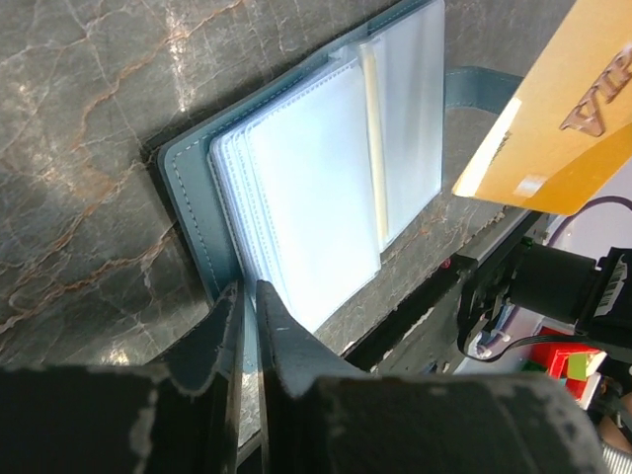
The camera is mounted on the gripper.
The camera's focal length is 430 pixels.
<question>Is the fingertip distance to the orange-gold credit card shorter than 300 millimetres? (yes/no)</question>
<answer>Yes</answer>
